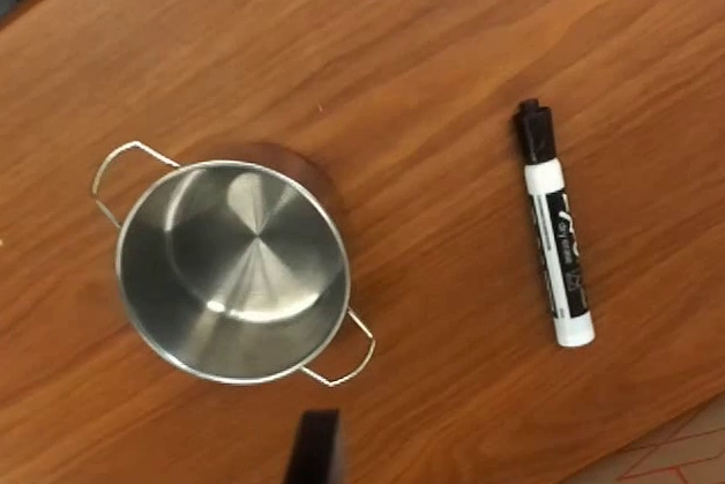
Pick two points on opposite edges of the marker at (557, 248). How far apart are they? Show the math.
Real size ~ 12.4 cm
Opposite edges: (528, 99), (577, 346)
Size in pixels = sqrt((577 - 528)**2 + (346 - 99)**2) = 252 px
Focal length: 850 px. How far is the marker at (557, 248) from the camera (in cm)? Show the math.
Distance from the camera = focal length * real size / size in pixels = 850 * 12.4 / 252 = 41.8 cm
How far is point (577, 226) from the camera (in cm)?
41.7
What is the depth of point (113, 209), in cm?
41.2
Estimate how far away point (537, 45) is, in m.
0.39
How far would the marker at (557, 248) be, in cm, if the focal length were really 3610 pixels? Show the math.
Distance from the camera = focal length * real size / size in pixels = 3610 * 12.4 / 252 = 177.6 cm
